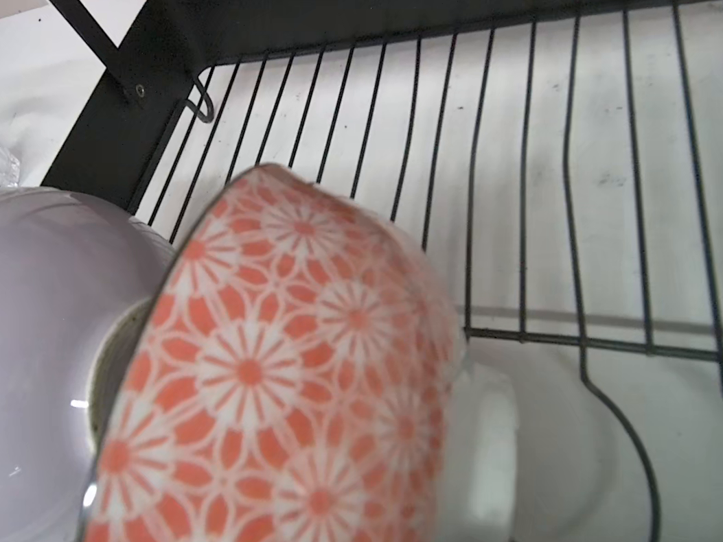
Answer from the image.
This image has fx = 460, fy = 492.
Is the spot at <472, 149> at a shallower depth than the pink bowl at <262, 410>? Answer yes or no.
no
Is the spot at <373, 527> at a shallower depth than the spot at <384, 46>? Answer yes or no.
yes
Is the spot at <239, 273> at a shallower depth than the spot at <603, 494>? Answer yes or no.
yes
